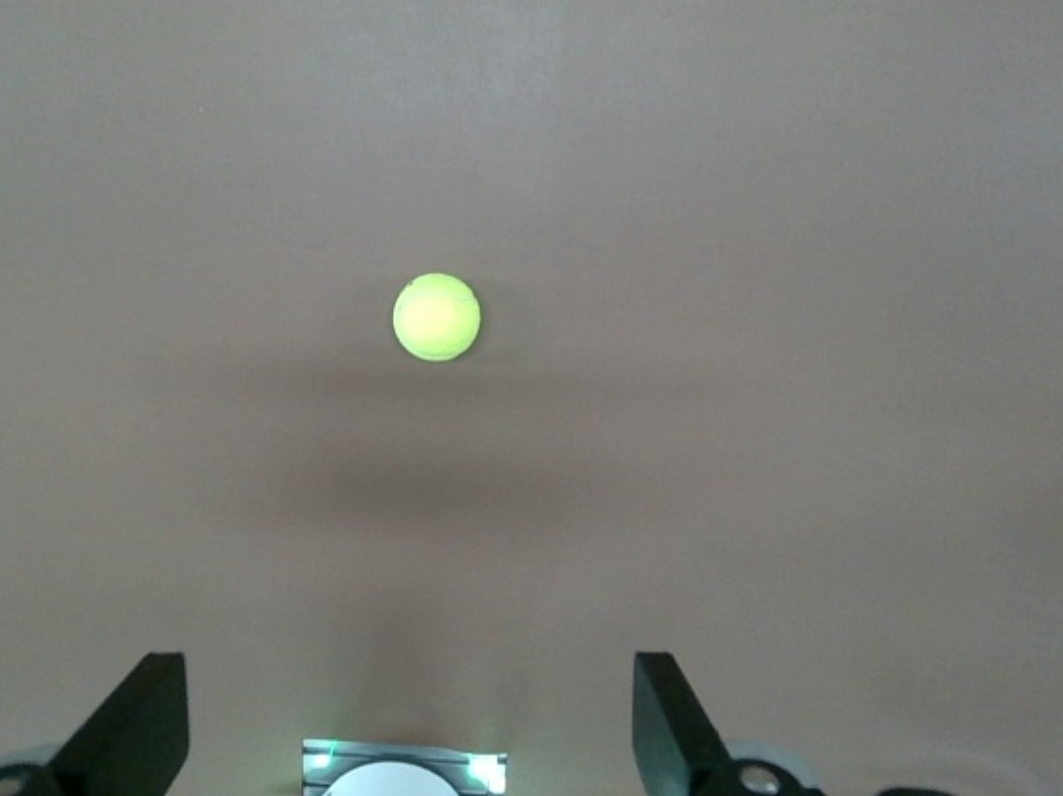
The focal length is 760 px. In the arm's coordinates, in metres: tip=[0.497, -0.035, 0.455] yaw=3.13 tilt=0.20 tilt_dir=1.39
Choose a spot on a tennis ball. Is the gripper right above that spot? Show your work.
Tennis ball: at (439, 309)
Going straight down, the gripper lands at: (463, 305)
Error right in the image ≈ -0.017 m
Error up in the image ≈ -0.001 m
Image right, in the arm's axes = (cos(yaw), sin(yaw)) = (cos(3.13), sin(3.13)) = (-1.000, 0.012)
Image up, in the arm's axes = (-sin(yaw), cos(yaw)) = (-0.012, -1.000)
Move = error right × image right + error up × image up = -0.017 × (-1.000, 0.012) + (-0.001) × (-0.012, -1.000) = (0.017, 0.001) m
Target = tip + move = (0.497, -0.035) + (0.017, 0.001) = (0.514, -0.034) m
Distance to move = √(0.017² + 0.001²) = 0.017 m
Lined up (within 0.02 m)? 0.017 < 0.02, so yes
